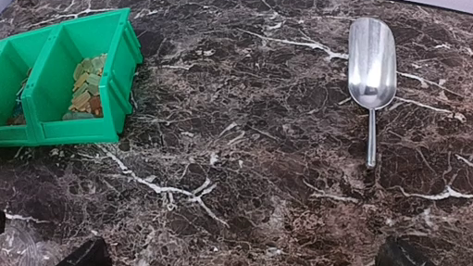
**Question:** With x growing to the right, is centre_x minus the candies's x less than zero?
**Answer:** no

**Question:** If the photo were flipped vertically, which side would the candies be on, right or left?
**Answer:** left

